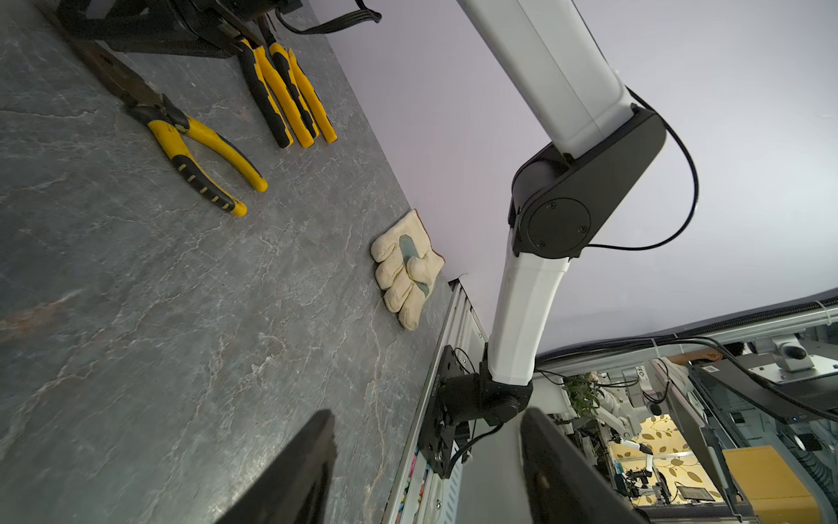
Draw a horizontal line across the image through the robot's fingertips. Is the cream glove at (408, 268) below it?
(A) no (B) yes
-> A
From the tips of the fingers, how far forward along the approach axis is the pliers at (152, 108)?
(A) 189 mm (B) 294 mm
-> A
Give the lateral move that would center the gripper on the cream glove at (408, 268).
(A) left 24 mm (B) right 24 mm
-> A
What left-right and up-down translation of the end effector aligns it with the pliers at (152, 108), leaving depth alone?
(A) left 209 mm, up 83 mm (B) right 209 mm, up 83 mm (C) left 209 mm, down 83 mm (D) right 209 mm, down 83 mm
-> A
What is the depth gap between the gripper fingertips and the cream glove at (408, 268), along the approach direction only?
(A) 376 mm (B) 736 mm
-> A
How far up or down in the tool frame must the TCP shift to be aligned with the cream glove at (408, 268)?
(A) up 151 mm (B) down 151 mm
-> B
